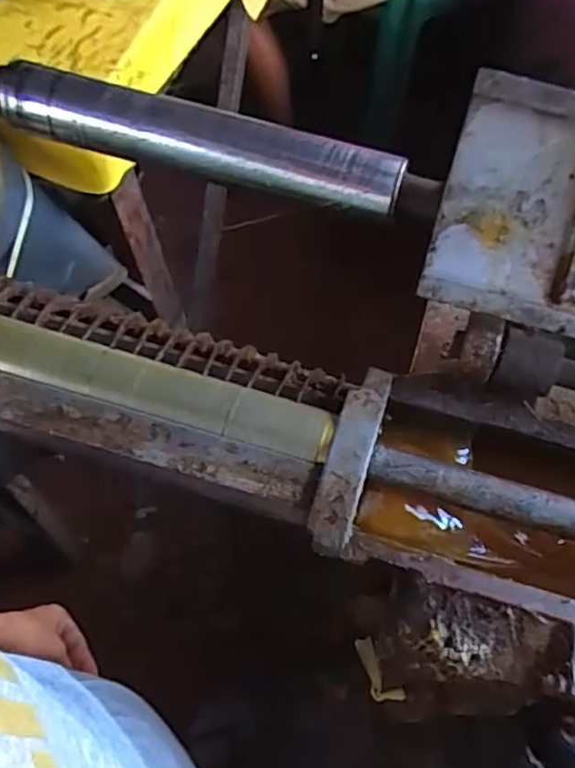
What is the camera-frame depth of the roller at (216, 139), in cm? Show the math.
Opposite edges: (0, 88), (439, 201)
Actual size across the line of sight ≈ 27.1 cm
Size in the image = √((439 - 0)² + (201 - 88)²) = 453 px
Focal length ≈ 620 px
Depth = focal length · actual size / size in the image = 620 · 27.1 / 453 = 37.1 cm
